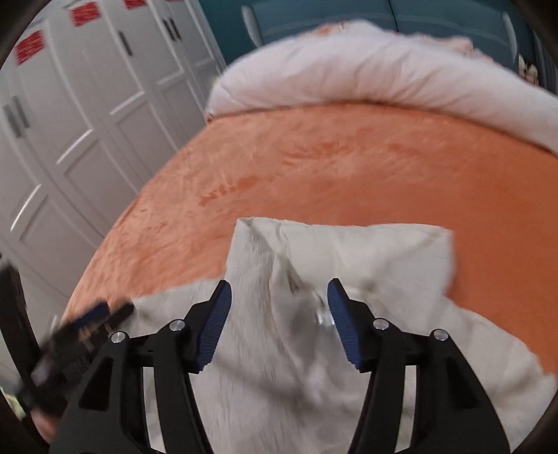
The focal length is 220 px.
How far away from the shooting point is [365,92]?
18.13 inches

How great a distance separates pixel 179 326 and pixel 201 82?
1.83m

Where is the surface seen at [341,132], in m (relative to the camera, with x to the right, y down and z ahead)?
(0.133, -0.208, 0.423)

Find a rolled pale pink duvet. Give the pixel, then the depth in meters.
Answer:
[383, 66], 0.378 meters

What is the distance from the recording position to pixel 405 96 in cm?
40.5

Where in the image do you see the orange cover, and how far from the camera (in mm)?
(348,167), 337 mm

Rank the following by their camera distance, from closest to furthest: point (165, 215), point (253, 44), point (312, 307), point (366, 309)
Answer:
point (366, 309) < point (312, 307) < point (165, 215) < point (253, 44)

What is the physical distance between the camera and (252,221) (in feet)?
0.75

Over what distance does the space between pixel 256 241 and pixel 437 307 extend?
16.9 cm

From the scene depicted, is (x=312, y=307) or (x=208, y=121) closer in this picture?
(x=312, y=307)

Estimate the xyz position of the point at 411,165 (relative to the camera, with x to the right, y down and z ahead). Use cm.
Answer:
(21.6, -10.5, 30.0)

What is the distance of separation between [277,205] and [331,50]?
488 millimetres

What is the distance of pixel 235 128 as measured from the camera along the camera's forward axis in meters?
0.62

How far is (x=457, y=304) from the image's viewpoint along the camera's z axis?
155mm

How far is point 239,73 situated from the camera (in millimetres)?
599

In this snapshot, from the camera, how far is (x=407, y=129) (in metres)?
0.37

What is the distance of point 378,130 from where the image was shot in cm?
39.3

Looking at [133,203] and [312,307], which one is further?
[133,203]

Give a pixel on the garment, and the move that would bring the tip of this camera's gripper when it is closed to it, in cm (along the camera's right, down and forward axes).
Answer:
[279, 366], offset (-0.2, 6.0, 0.1)

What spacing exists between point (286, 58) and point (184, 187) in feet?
1.58
